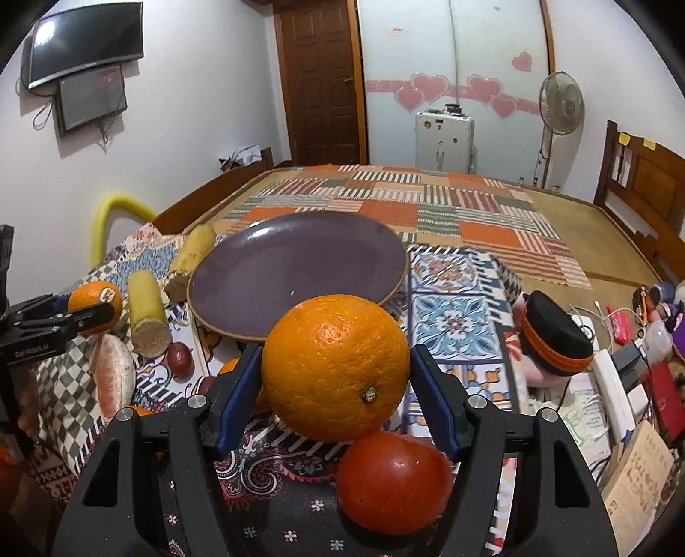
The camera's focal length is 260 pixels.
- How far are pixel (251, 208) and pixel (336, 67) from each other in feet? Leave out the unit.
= 6.9
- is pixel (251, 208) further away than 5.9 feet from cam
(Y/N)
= N
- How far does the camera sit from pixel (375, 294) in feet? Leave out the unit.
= 0.6
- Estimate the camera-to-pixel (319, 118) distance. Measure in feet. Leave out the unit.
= 7.6
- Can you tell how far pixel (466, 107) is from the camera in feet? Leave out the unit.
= 4.7
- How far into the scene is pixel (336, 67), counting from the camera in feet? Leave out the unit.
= 6.3
